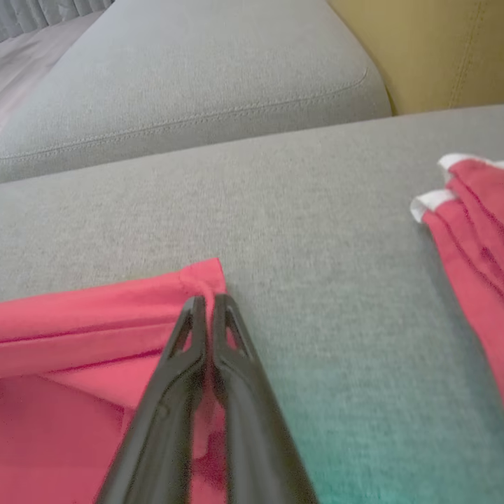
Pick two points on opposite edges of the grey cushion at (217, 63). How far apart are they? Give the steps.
Physical size ≈ 47.6 cm
Edge pixels: (30, 96), (355, 40)
Size in pixels = sqrt((355 - 30)^2 + (96 - 40)^2) = 330 px
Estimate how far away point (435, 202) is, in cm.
14.7
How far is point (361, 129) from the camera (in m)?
0.261
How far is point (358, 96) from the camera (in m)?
0.390
